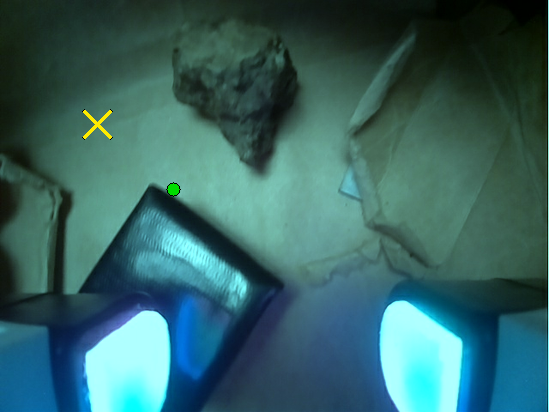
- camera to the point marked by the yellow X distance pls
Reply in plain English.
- I'd estimate 96 millimeters.
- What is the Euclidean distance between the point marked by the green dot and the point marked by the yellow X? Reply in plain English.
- Somewhere around 37 millimeters.
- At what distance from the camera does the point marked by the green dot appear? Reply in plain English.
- The camera is 91 millimeters from the point marked by the green dot.
